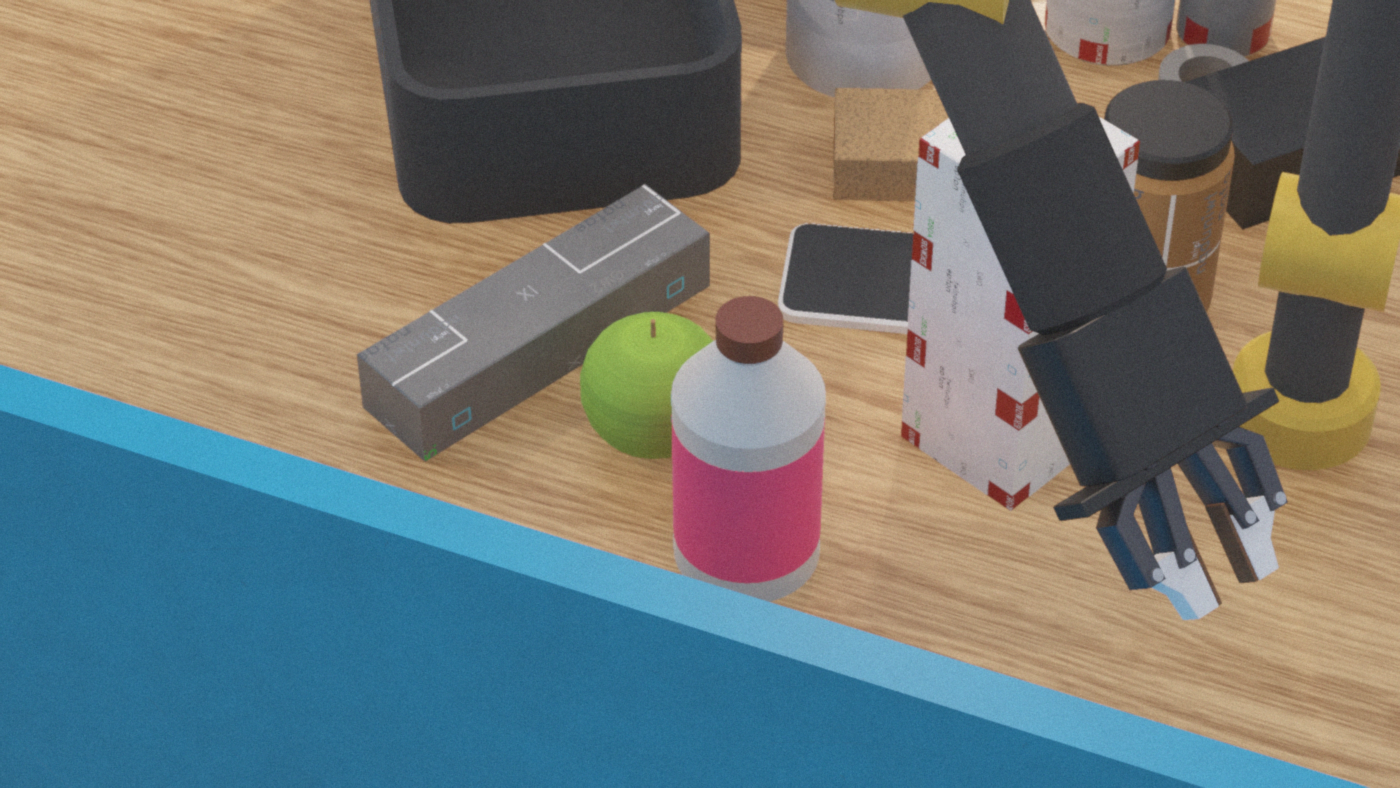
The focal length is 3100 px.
Estimate depth: the spot at pixel <1180, 260>. No need to be exact. Tell me briefly. Looks like 1.5 meters.
Taking depth into account, what's the distance between the spot at pixel <1247, 481> and the bottle at <748, 456>? No need to be exact. Tell me briefly. Estimated: 0.3 meters.
the camera and the bottle at <748, 456> more than 2 meters apart? (Y/N) N
Seen from the camera, which is farther off, the spot at pixel <1247, 481> or the box at <531, 321>? Tell me briefly. The more distant is the box at <531, 321>.
Is it the case that the spot at pixel <1074, 89> lies farther from the camera than the spot at pixel <741, 545>? (Y/N) Y
Please tell me the depth of the spot at pixel <532, 307> as seen from the camera. No need to be exact. Tell me briefly. Somewhere near 1.5 meters.
